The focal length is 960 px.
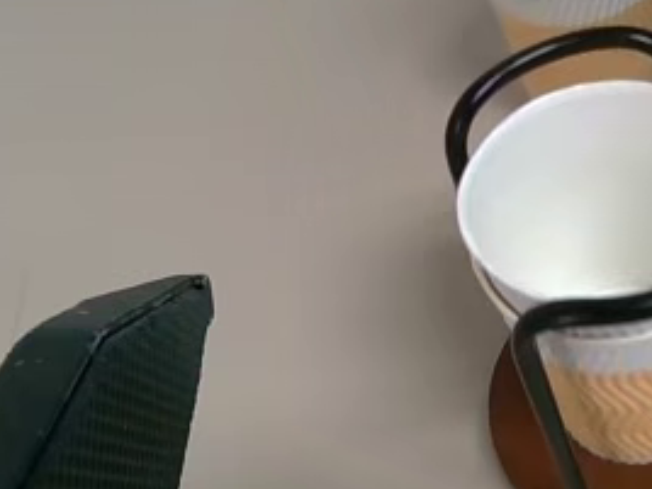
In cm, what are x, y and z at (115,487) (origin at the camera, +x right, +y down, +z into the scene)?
(-1.6, 1.9, 7.8)

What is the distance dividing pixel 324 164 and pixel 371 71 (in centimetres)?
5.6

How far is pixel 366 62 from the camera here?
1.480ft

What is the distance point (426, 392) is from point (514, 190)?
0.109m

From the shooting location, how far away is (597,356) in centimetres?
23.4

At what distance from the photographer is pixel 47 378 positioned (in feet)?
0.247

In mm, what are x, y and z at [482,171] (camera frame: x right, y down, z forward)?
(42, -19, 252)

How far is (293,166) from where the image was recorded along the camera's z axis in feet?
1.403

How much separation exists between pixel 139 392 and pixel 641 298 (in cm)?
14.0

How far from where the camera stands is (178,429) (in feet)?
0.313

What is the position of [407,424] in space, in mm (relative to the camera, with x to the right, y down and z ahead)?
(29, 63, 335)

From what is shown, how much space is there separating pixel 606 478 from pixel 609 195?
0.309 ft

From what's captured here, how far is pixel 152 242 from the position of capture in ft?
1.403

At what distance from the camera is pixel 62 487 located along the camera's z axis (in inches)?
2.74

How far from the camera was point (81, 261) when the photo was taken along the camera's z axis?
0.436 metres

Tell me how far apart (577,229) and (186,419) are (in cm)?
17.8

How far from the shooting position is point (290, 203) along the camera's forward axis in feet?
1.362
